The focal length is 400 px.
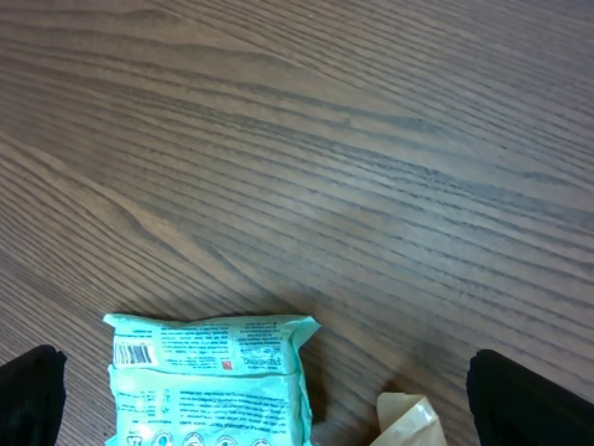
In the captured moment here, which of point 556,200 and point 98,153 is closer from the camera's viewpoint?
point 556,200

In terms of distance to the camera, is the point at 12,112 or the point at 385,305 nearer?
the point at 385,305

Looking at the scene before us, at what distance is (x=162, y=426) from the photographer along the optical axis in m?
0.21

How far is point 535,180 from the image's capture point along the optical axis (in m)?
0.22

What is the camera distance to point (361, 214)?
0.756ft

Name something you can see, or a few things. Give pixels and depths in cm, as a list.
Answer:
- barcode (135, 354): 22.2 cm

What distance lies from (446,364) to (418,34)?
18.5cm

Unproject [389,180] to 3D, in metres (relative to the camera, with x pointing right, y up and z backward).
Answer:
(0.052, 0.024, -0.230)

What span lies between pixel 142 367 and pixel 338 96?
0.629 ft

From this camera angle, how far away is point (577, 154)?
0.22 m

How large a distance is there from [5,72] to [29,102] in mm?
31

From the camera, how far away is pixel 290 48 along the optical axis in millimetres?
243

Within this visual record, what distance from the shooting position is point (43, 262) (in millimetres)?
255

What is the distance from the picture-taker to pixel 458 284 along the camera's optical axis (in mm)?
221

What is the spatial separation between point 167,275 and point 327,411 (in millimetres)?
122

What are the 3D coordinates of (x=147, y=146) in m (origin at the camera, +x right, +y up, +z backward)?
(-0.095, 0.049, -0.251)

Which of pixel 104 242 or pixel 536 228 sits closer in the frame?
pixel 536 228

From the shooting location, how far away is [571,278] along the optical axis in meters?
0.21
